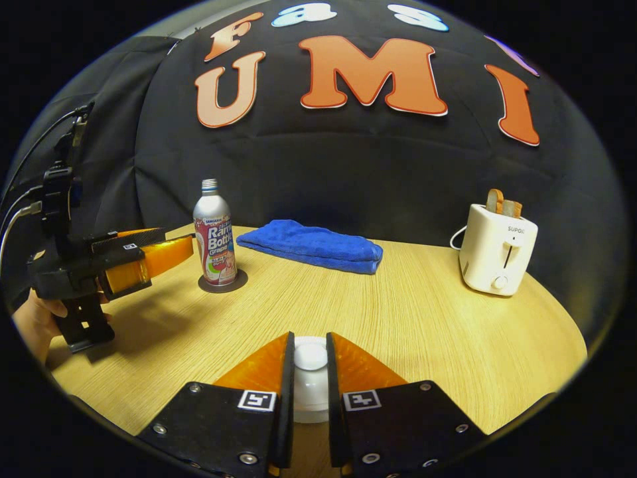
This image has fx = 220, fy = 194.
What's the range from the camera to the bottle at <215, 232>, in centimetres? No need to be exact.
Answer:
Approximately 30 cm.
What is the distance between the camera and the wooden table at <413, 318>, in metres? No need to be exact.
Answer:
It's roughly 0.27 m from the lens.
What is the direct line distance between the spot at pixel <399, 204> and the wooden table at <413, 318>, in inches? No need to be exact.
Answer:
Straight line: 14 in.
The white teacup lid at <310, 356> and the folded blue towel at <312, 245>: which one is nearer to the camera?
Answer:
The nearer one is the white teacup lid.
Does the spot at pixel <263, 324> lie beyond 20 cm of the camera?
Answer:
yep
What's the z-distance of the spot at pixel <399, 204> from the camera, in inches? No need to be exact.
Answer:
Looks like 21 in.
